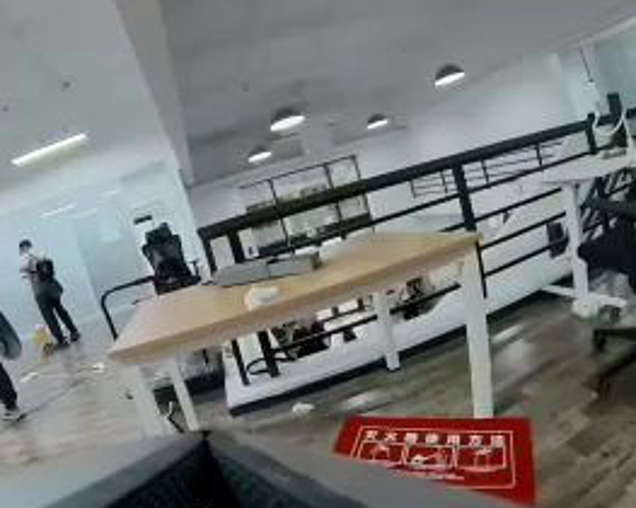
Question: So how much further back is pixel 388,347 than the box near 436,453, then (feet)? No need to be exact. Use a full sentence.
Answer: The range offset of pixel 388,347 beyond the box near 436,453 is 4 feet.

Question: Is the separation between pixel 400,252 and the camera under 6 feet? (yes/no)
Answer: Yes.

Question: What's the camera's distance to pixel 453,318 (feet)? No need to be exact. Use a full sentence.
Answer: In camera coordinates, pixel 453,318 has a depth of 7 feet.

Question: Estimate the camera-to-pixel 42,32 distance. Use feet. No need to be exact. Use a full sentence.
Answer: Along the camera's viewing axis, pixel 42,32 is 9 feet out.

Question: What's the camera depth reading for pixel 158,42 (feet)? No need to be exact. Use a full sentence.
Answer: The depth of pixel 158,42 is 6 feet.

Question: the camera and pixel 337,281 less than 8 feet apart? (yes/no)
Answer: Yes.

